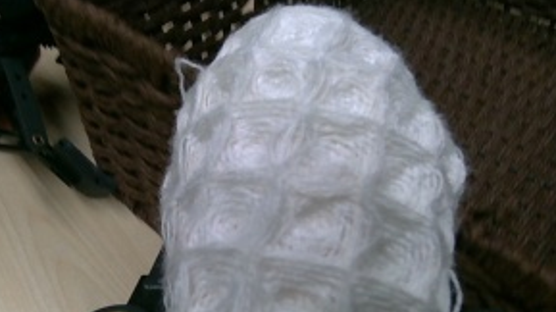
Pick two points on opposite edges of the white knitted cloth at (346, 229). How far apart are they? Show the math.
Physical span ≈ 5.1 cm
Opposite edges: (165, 226), (453, 231)
Apparent span = sqrt((453 - 165)^2 + (231 - 226)^2) = 288 px
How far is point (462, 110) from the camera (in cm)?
30.7
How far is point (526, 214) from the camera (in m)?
0.26
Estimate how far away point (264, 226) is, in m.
0.07
